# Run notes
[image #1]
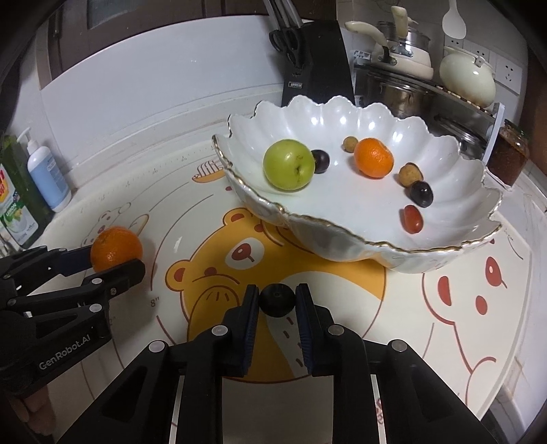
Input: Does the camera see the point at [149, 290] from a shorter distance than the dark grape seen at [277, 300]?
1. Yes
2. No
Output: 2
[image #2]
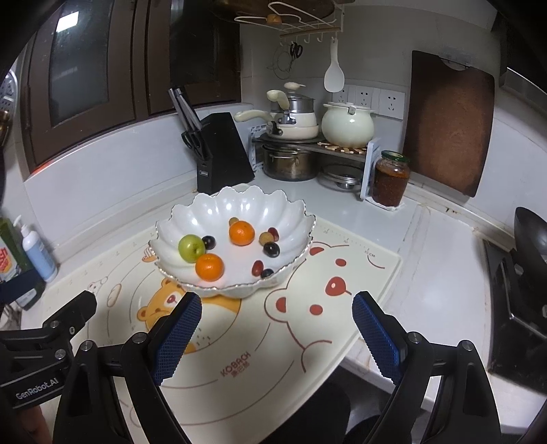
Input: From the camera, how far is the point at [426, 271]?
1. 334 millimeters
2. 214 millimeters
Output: 1
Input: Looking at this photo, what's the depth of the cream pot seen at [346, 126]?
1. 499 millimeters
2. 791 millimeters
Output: 1
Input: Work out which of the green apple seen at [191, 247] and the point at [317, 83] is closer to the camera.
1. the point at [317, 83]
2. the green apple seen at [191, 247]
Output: 2
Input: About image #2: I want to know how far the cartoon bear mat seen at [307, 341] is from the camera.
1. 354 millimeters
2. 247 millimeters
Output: 2
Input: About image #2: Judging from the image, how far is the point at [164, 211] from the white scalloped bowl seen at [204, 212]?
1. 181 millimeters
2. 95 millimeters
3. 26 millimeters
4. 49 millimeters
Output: 1
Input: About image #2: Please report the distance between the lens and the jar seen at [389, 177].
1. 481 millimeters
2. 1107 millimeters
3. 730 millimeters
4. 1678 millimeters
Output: 1
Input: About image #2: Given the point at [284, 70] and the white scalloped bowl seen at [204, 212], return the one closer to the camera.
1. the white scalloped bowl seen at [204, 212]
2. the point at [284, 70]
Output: 1
